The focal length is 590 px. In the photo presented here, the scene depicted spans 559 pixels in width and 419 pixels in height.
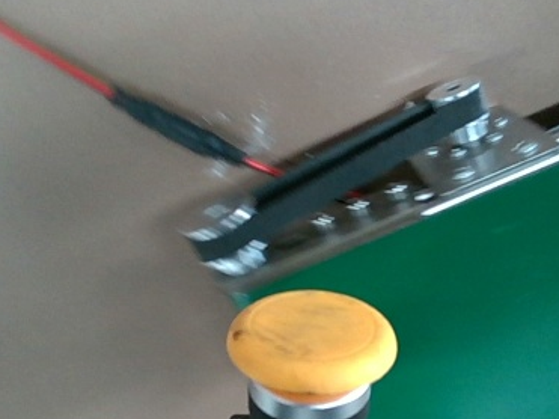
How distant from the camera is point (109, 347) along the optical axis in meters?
0.300

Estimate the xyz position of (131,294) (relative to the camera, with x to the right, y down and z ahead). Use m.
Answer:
(-0.071, 0.042, 0.289)

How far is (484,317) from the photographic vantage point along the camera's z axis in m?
0.222

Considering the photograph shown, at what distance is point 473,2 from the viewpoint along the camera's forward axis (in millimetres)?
244

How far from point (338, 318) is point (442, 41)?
0.160m

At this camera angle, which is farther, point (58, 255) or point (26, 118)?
point (58, 255)

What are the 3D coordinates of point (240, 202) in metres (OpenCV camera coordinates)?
(-0.014, -0.002, 0.216)

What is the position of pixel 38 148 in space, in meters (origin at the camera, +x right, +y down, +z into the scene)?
(-0.101, -0.025, 0.261)

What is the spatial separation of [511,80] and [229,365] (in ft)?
0.649

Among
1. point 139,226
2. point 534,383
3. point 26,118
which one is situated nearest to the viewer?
point 534,383

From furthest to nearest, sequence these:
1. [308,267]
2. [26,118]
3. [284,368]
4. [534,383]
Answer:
1. [26,118]
2. [534,383]
3. [308,267]
4. [284,368]

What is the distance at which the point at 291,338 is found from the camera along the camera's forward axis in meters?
0.127

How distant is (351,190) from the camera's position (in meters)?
0.218

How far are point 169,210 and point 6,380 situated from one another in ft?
0.419

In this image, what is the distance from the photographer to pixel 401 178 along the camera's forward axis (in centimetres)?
21.9

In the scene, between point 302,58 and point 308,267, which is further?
point 302,58

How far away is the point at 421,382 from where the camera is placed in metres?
0.234

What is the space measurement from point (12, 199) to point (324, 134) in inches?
5.49

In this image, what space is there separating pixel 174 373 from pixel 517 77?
0.223 metres

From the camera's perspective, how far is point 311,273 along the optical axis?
0.696ft

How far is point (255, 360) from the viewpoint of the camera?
0.122 m

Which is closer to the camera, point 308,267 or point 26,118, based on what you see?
point 308,267

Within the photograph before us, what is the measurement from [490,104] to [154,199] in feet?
0.517
